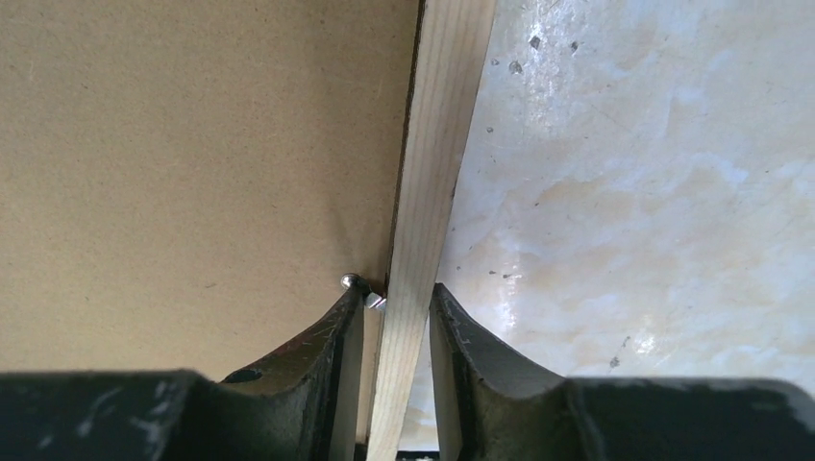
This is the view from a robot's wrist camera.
Compute the lateral displacement of the backing board at pixel (192,143) from the center of the fingertips. Answer in cm. Return JSON. Use signs: + is right. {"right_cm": -5.8}
if the hand moves 3 centimetres straight ahead, does it still fall short of the backing board at pixel (192,143)
Return JSON. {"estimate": false}
What's the lateral misalignment of the metal clip at pixel (375,302) relative to the jaws? Answer in cm. Return JSON. Positive means right. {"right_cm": -0.8}
